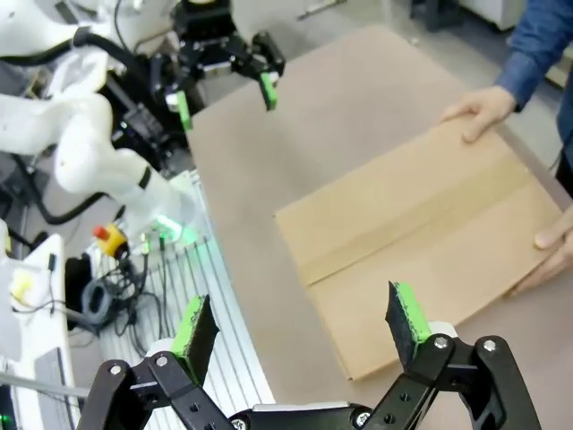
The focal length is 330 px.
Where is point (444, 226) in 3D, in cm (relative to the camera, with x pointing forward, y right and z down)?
(38.0, 19.4, 0.7)

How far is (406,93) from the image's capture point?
0.62m

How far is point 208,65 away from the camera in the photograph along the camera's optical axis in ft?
1.11

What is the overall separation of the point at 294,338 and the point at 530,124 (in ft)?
5.35

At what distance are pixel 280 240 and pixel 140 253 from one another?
0.40m

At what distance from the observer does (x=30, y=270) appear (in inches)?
28.09

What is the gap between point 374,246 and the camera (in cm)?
39.5

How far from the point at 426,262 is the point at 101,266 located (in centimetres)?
82.7

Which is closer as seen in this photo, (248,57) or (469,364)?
(469,364)

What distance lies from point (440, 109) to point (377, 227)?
13.15 inches

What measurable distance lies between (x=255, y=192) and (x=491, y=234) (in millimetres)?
412

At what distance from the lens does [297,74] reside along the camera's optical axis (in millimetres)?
754

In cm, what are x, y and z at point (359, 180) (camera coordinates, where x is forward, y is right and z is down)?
(44.1, 9.5, -5.5)

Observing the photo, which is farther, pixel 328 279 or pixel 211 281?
pixel 211 281

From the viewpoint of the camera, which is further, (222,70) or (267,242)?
(267,242)

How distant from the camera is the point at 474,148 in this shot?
416 millimetres

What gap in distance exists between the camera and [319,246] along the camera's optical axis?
0.41 m

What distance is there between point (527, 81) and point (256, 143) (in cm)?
53.1

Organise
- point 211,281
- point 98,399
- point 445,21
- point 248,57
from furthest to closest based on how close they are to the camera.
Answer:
point 445,21, point 211,281, point 248,57, point 98,399

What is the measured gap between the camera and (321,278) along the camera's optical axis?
39.3cm

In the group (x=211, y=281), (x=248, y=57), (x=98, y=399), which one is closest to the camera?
(x=98, y=399)

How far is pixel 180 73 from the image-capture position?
33.2 cm

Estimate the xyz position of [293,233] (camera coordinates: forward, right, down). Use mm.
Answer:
(431, 3, 17)
